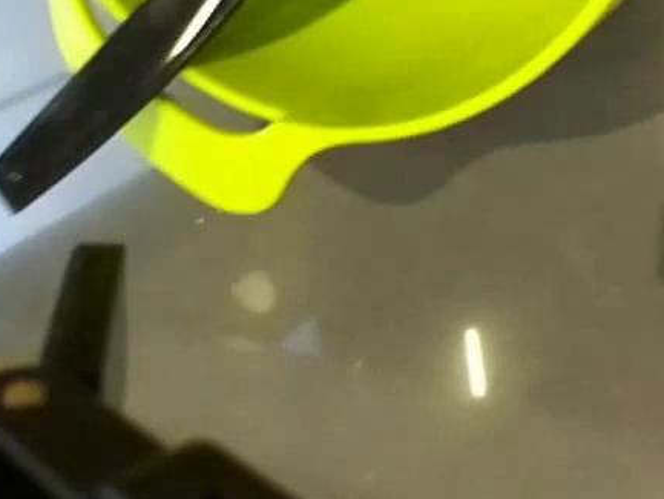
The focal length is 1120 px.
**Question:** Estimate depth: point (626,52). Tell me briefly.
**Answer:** From where the picture was taken, point (626,52) is about 32.1 centimetres away.

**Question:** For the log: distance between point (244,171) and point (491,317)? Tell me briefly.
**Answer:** distance from point (244,171) to point (491,317) is roughly 12.5 centimetres

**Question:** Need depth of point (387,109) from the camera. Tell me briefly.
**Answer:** Point (387,109) sits 26.9 centimetres from the camera.

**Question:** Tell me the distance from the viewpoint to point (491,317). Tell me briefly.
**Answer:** Point (491,317) appears at a camera distance of 39.4 centimetres.

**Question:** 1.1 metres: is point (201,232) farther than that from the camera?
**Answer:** no

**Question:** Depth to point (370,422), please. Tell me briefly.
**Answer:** Relative to the camera, point (370,422) sits at a depth of 45.3 centimetres.

